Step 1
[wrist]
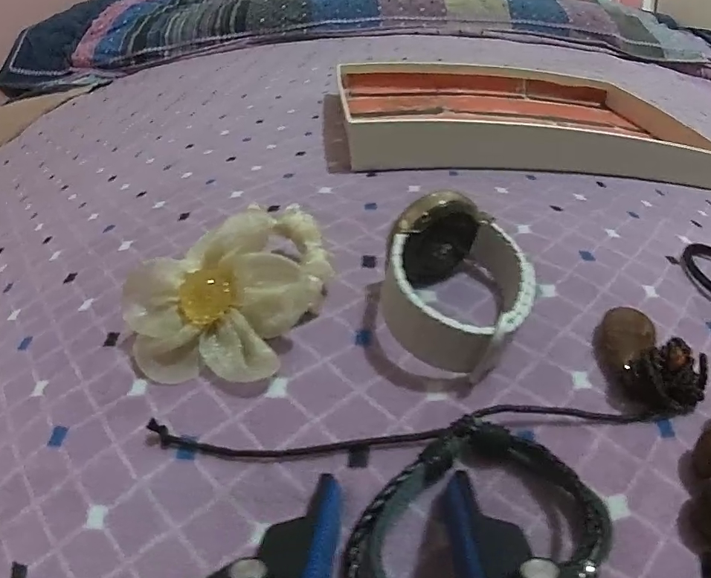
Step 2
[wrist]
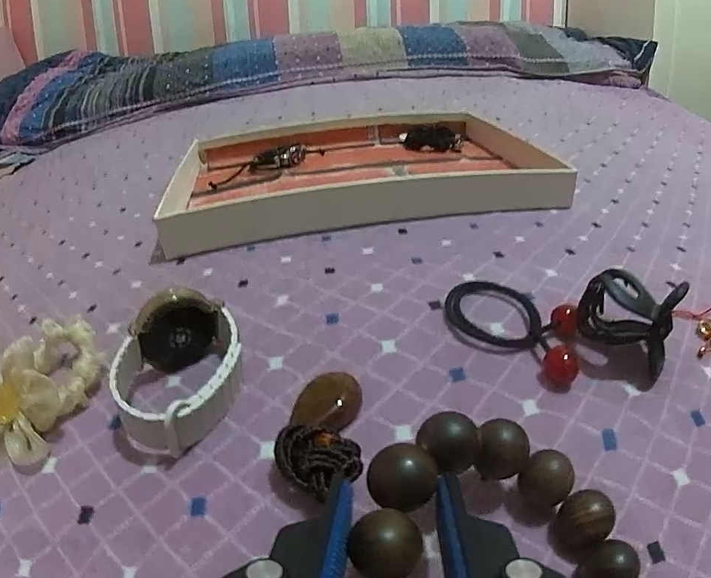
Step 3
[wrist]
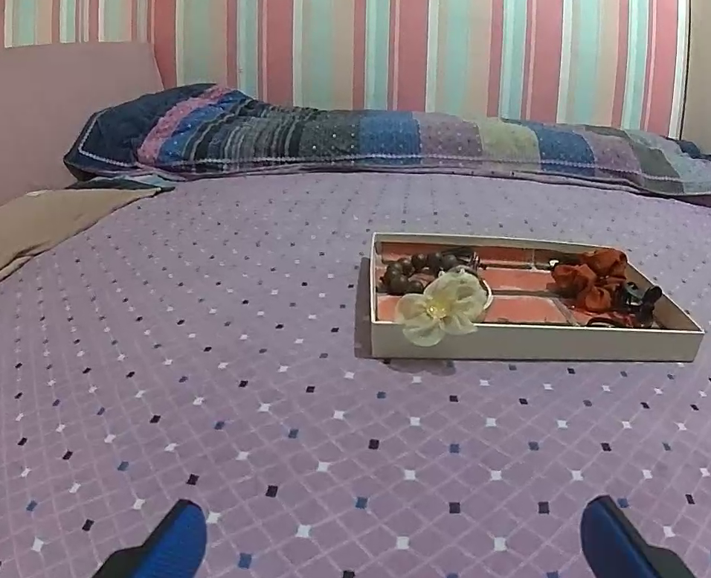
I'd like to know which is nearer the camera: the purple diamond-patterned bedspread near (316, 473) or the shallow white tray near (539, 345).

The purple diamond-patterned bedspread, by the look of it.

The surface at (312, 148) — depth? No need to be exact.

Roughly 48 in.

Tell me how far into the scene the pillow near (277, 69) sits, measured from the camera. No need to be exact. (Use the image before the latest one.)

Its depth is about 42 in.

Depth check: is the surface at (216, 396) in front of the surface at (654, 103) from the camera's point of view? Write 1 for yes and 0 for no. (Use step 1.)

1

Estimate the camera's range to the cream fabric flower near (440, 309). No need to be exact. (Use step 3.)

It's 14 in away.

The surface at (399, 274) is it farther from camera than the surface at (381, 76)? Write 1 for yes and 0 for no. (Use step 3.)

0

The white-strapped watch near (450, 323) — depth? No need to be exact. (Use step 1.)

Maybe 5 in.

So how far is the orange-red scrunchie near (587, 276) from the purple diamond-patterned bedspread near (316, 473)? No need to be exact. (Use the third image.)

Looks like 14 in.

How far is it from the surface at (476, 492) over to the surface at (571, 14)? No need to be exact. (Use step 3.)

Straight line: 76 in.

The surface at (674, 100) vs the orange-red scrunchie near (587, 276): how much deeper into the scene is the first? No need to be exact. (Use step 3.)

42 in behind.

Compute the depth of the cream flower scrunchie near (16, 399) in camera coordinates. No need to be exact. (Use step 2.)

It's 7 in away.

